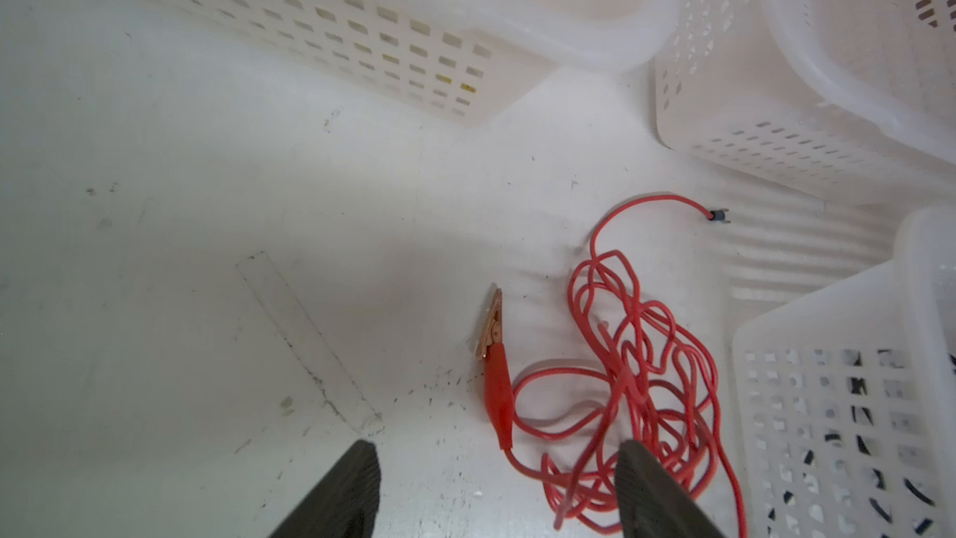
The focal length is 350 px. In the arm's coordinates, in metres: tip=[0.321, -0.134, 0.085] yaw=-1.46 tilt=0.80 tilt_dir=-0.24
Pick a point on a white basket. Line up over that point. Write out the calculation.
White basket: pixel (885, 130)
Where the gripper would land: (440, 424)
Offset right in the picture: about 0.151 m
Offset up in the picture: about 0.108 m
Picture right, in the arm's axes = (cos(yaw), sin(yaw)) = (cos(-1.46), sin(-1.46)) = (0.111, -0.994)
Picture up, in the arm's axes = (-sin(yaw), cos(yaw)) = (0.994, 0.111)
Move = offset right * picture right + offset up * picture up = 0.151 * (0.111, -0.994) + 0.108 * (0.994, 0.111) = (0.124, -0.138) m
Goal = tip + move = (0.321, -0.134) + (0.124, -0.138) = (0.445, -0.272) m
Distance to move = sqrt(0.124^2 + (-0.138)^2) = 0.186 m
Lined up to begin with (within 0.02 m)? 0.186 >= 0.02, so no
